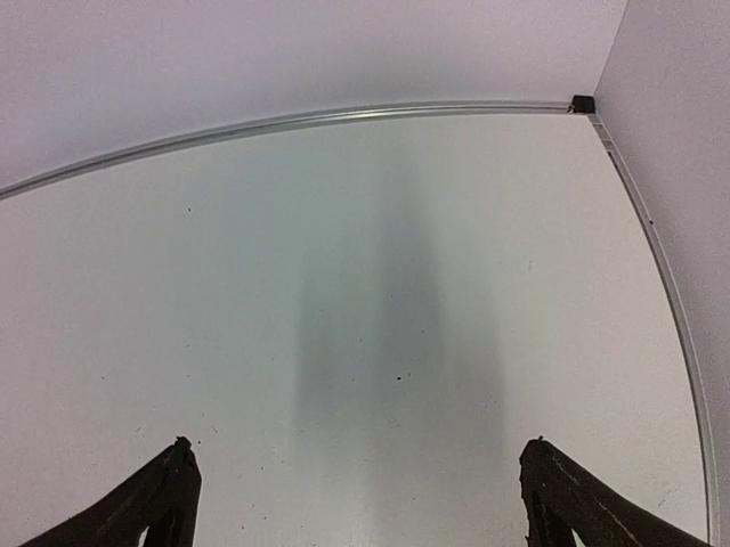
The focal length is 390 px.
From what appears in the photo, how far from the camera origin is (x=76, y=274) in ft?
1.228

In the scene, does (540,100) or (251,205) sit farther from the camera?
(540,100)

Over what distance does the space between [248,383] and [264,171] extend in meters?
0.224

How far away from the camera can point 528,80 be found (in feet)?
1.367

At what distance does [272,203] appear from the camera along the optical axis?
0.382 m

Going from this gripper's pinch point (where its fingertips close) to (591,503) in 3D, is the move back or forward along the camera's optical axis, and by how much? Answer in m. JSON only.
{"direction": "back", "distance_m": 0.035}

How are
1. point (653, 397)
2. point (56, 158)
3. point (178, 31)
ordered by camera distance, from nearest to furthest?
point (653, 397) < point (178, 31) < point (56, 158)

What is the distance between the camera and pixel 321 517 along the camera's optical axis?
0.810ft

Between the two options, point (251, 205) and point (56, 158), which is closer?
point (251, 205)

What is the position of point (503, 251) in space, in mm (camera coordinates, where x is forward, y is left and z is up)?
(329, -129, 20)

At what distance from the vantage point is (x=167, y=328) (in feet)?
1.083

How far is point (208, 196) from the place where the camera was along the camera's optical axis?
398 mm

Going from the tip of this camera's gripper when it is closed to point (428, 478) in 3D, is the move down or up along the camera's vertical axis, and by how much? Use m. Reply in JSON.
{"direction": "down", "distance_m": 0.095}

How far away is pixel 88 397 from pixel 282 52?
1.355ft

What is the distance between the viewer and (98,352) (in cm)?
32.6

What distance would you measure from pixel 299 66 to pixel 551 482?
0.450 metres

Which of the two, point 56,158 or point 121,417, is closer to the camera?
point 121,417

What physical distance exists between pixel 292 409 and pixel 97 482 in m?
0.203

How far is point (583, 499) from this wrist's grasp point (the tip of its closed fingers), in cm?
5.5

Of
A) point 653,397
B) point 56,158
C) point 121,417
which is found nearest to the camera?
point 653,397

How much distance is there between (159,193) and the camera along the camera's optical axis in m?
0.412

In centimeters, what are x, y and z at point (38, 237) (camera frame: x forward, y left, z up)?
(41.3, 43.5, 5.0)

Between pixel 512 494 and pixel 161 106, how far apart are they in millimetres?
556

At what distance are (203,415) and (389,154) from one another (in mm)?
306

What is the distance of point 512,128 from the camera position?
1.308 feet

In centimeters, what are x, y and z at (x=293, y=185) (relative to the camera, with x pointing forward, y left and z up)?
(38.9, 6.4, 9.1)

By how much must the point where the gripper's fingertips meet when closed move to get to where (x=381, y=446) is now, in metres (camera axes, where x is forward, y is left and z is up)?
(0.174, -0.016, -0.074)
